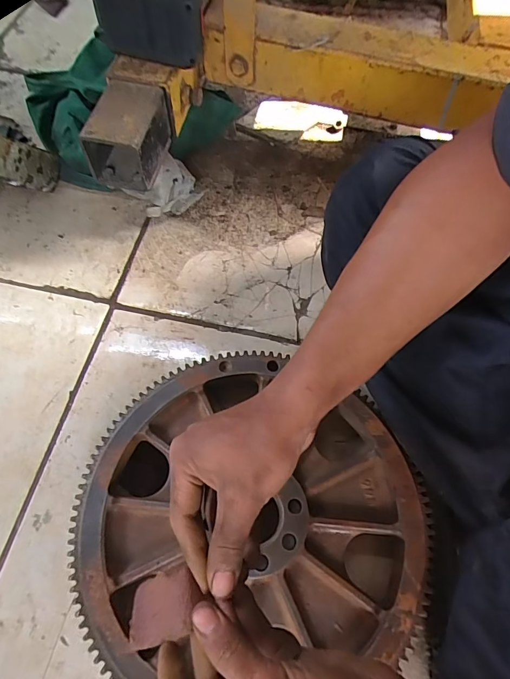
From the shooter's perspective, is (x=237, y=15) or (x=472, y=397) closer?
(x=472, y=397)

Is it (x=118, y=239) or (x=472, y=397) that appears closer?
(x=472, y=397)

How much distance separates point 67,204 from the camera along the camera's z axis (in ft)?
1.85

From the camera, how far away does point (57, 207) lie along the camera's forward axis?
0.56 metres

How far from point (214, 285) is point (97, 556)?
12.81 inches

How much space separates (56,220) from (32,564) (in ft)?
1.37

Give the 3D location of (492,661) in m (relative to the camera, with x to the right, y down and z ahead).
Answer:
(0.169, 0.230, 0.286)

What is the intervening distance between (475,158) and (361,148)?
0.42 metres

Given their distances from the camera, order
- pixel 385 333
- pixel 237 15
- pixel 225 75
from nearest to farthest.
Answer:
pixel 385 333 < pixel 237 15 < pixel 225 75

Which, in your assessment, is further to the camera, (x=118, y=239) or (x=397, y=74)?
(x=118, y=239)

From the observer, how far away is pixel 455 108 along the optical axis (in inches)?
18.90

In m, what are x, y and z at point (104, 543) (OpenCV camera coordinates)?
(-0.131, 0.176, 0.347)

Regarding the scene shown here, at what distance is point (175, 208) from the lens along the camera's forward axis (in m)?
0.54

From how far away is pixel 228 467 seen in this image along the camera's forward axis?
0.26m

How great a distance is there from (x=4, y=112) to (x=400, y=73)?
1.898 feet

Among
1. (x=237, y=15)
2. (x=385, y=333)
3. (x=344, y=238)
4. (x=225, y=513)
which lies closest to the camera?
(x=225, y=513)

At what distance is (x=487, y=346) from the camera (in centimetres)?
30.2

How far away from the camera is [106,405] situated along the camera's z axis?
0.45 metres

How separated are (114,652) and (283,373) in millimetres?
257

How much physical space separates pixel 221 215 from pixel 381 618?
497 mm

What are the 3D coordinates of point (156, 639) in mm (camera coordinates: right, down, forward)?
(-62, 191, 255)

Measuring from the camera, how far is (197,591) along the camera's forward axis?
0.854 feet

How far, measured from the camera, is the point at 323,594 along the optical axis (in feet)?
1.14
